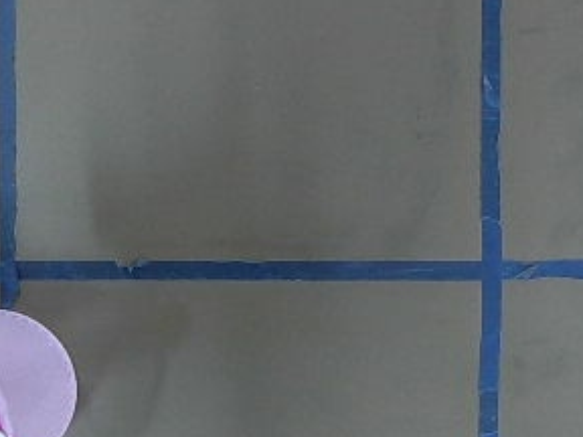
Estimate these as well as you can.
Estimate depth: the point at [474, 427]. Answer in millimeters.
478 millimeters.
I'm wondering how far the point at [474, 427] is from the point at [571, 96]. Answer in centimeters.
17.6 centimeters.
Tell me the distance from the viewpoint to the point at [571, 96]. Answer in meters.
0.467 meters.
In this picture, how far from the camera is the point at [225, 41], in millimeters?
479 millimeters.
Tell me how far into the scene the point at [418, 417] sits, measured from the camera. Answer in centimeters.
48.0 centimeters.
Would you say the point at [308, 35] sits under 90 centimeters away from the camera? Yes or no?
Yes.
